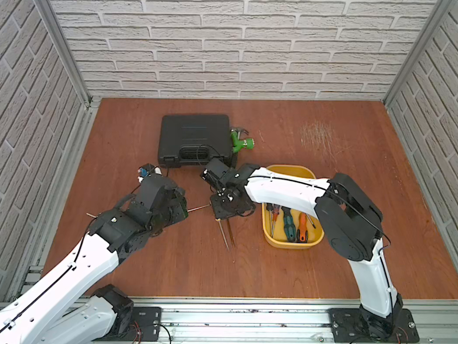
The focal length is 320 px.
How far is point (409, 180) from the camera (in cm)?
101.4
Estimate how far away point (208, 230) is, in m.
0.911
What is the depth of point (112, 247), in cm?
51.3
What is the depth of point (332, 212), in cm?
51.8
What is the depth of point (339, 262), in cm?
86.0
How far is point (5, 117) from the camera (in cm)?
80.1
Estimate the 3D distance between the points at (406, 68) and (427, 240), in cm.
57.9
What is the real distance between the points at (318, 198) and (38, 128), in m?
0.831
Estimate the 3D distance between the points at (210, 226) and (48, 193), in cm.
54.2
